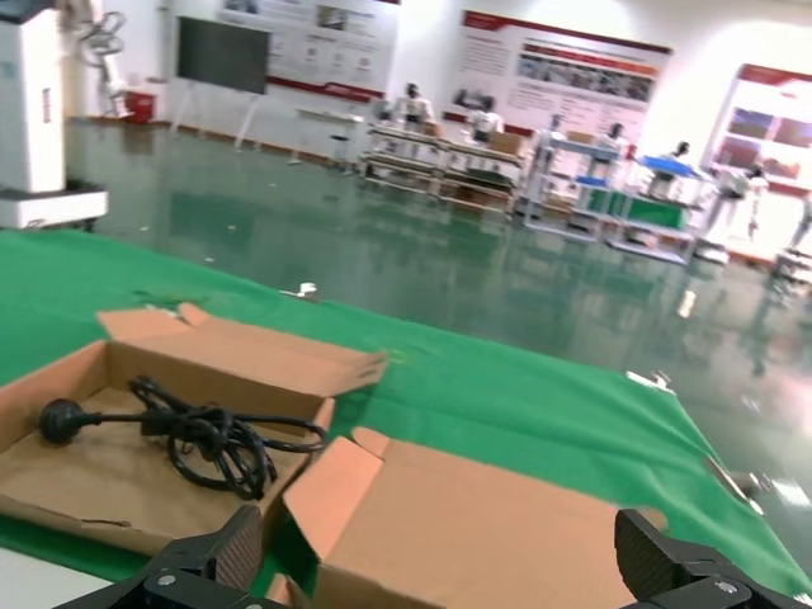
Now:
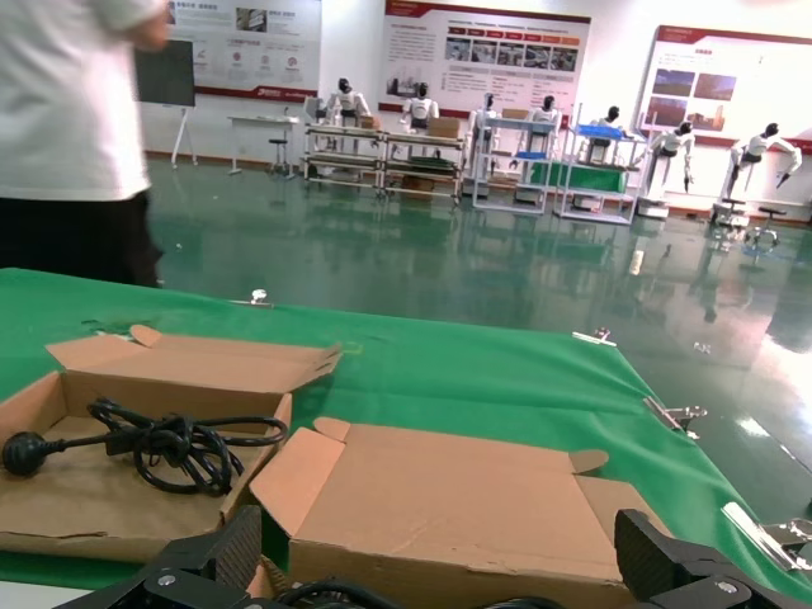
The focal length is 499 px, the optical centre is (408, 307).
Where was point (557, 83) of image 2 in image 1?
[627, 111]
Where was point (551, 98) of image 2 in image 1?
[619, 126]
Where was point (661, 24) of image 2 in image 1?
[746, 63]
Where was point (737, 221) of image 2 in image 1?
[801, 275]
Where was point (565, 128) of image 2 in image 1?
[630, 158]
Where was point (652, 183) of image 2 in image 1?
[715, 225]
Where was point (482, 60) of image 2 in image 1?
[554, 80]
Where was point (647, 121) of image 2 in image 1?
[717, 160]
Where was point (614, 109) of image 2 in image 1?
[684, 144]
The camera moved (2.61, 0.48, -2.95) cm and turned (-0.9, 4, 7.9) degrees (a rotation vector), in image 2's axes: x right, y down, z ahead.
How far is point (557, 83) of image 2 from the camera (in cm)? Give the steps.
In image 1: (627, 111)
Lens distortion: small
With the camera's turn undone = (627, 111) rotated by (0.9, -4, -7.9) degrees = (559, 82)
Shift in x = 559 - 557 = 2 px, too small to triangulate
Depth by eye: about 585.9 cm
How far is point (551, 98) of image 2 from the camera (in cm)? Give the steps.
In image 1: (619, 126)
Lens distortion: small
With the camera's turn undone = (619, 126) rotated by (0.9, -4, -7.9) degrees = (554, 97)
Shift in x = 554 - 551 = 3 px, too small to triangulate
Depth by eye: about 578.6 cm
